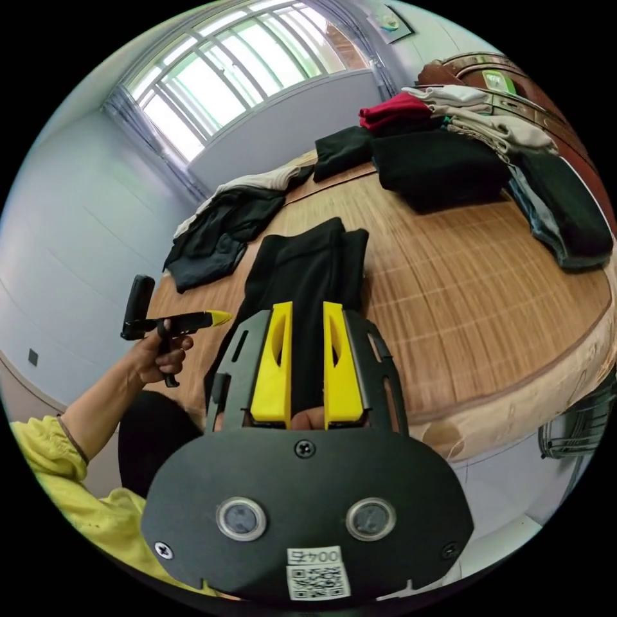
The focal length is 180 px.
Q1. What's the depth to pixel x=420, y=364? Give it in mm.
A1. The camera is 219 mm from pixel x=420, y=364.

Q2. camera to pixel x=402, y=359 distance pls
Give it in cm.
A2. Estimated at 23.4 cm.

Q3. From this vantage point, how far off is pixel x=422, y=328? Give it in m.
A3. Looks like 0.240 m.

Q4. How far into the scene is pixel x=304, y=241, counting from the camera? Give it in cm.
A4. Depth: 37.3 cm.

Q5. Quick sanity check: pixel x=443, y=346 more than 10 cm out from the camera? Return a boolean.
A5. true

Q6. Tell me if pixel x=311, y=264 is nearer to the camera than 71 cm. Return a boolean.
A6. true

